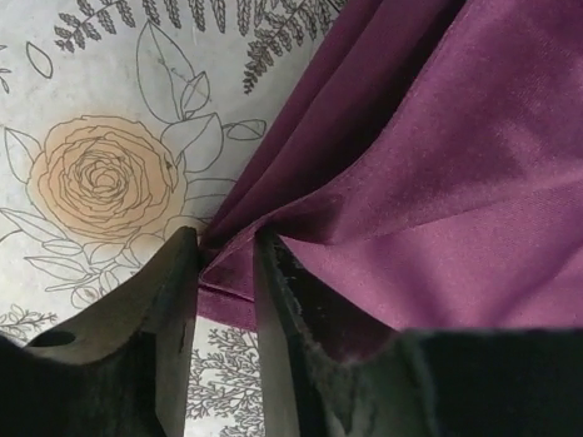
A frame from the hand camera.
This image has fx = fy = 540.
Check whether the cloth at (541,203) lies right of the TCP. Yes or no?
Yes.
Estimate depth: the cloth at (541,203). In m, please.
0.148 m.
